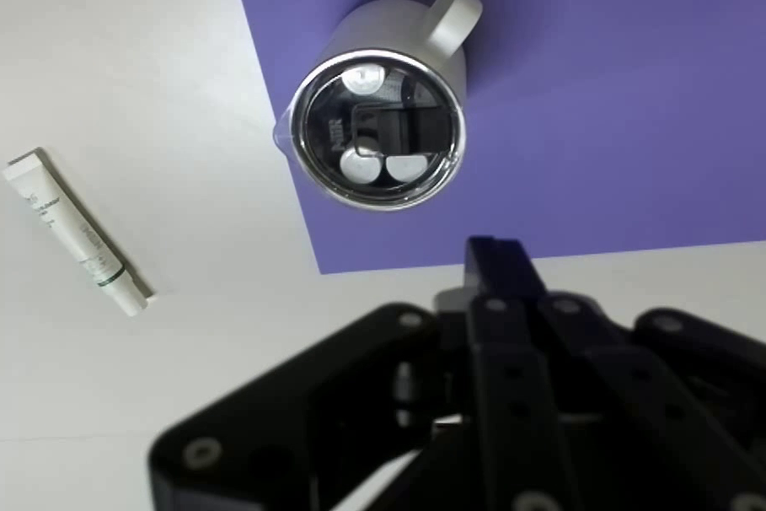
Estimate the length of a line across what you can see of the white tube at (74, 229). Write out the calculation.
True span ≈ 14.2 cm
Endpoints: (16, 161), (143, 308)
Span in pixels = √((143 − 16)² + (308 − 161)²) = 194 px
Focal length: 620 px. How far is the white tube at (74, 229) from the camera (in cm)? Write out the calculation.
Depth = focal length × true span / span in pixels = 620 × 14.2 / 194 = 45.4 cm
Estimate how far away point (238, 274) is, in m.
0.482
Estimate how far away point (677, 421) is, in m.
0.087
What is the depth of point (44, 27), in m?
0.389
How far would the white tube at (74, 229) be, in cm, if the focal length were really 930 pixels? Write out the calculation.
Depth = focal length × true span / span in pixels = 930 × 14.2 / 194 = 68.1 cm
